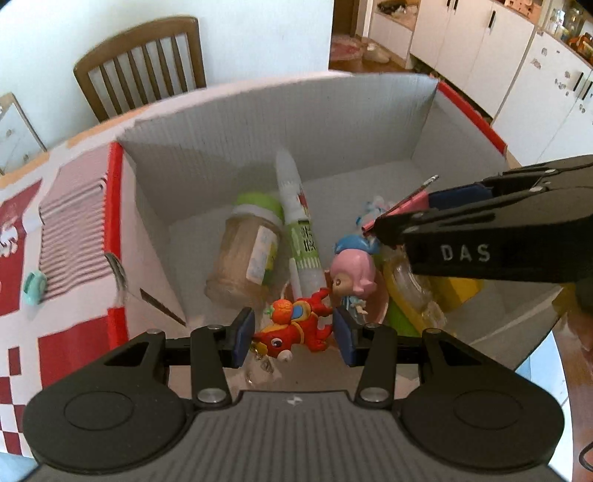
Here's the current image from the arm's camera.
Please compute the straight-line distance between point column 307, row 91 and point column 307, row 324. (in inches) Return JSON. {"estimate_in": 6.3}
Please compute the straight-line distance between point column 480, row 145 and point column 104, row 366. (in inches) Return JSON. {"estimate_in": 10.5}
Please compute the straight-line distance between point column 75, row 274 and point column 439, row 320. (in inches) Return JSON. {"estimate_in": 12.7}
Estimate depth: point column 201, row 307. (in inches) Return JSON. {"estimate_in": 8.0}
